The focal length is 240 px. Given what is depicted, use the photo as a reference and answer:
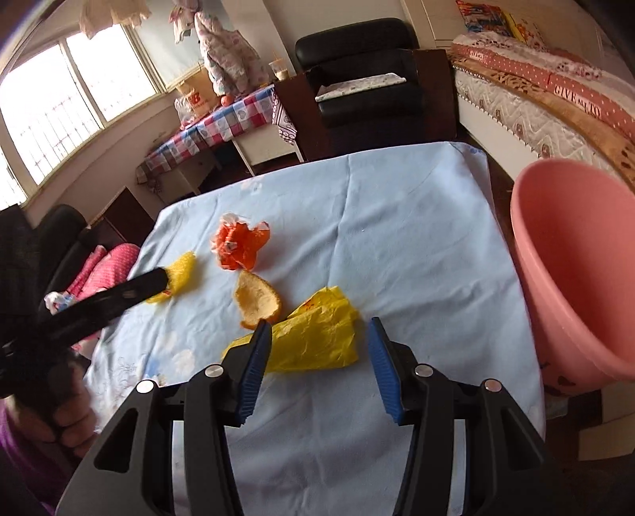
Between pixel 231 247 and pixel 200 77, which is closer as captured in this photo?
pixel 231 247

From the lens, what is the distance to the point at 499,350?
4.42 inches

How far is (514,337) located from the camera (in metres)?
0.109

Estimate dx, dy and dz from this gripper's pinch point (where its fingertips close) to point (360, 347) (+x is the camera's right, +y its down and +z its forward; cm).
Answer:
(2.6, 2.0, 2.4)

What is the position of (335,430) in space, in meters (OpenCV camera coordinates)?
(0.010, 0.101, 0.122)

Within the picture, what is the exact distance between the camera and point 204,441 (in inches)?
1.72

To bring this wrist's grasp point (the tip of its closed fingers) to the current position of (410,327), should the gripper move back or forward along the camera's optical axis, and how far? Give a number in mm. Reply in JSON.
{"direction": "forward", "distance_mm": 20}

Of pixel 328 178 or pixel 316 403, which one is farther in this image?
pixel 328 178

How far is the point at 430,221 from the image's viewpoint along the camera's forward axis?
19.9cm

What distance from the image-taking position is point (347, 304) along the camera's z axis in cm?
15.7

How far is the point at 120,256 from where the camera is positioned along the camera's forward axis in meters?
0.763

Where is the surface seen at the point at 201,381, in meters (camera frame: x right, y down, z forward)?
(-0.038, 0.039, 0.067)

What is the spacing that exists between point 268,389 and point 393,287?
11.6cm

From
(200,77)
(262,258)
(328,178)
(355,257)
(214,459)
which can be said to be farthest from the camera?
(200,77)

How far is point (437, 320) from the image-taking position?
0.144 m

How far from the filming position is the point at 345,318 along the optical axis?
6.02 inches

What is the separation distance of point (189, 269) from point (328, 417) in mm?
228

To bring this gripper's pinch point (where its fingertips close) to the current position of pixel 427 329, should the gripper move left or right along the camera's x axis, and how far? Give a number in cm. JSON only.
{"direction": "right", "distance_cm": 6.9}

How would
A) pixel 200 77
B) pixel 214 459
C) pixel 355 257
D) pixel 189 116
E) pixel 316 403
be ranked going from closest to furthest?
pixel 214 459, pixel 316 403, pixel 355 257, pixel 200 77, pixel 189 116

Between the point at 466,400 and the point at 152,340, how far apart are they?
0.297 meters

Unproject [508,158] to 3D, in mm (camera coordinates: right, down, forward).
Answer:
(725, -395, 666)

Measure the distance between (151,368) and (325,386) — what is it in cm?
19.6

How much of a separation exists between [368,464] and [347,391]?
5.0 cm

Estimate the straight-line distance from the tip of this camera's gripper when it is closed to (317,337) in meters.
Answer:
0.022

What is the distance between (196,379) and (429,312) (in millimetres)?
141

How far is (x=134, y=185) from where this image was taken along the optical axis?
4.788 ft

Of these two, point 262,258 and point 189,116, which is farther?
point 189,116
